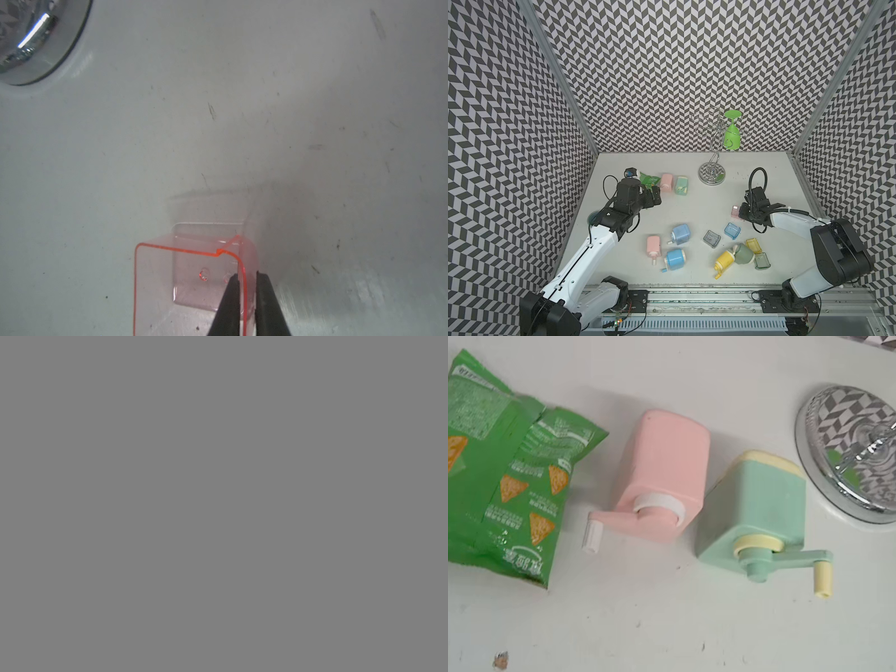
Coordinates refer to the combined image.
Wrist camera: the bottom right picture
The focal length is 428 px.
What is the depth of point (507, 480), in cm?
29.9
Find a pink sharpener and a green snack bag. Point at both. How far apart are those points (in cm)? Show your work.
Pink sharpener: pixel (665, 463), depth ≈ 29.8 cm
Green snack bag: pixel (477, 469), depth ≈ 29.6 cm
Gap across the image ≈ 13.1 cm
Depth gap = 29.8 - 29.6 = 0.2 cm
Distance = sqrt(gap across the image^2 + depth gap^2) = sqrt(13.1^2 + 0.2^2) = 13.1 cm
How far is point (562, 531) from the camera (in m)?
0.341
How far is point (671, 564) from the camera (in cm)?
35.3
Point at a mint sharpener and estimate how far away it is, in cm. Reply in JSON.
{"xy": [755, 511], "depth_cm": 29.6}
